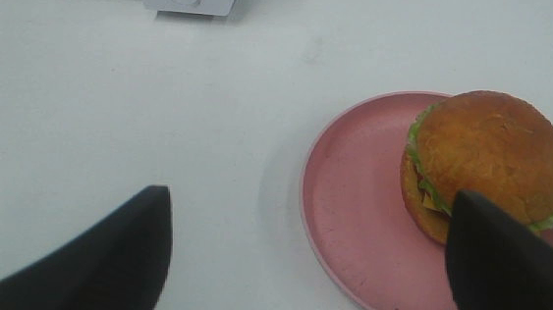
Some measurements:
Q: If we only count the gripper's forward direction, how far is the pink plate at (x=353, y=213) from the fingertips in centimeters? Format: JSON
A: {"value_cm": 22.8}
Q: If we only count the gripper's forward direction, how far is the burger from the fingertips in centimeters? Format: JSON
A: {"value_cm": 16.7}
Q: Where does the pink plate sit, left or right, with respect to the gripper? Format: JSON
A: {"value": "right"}
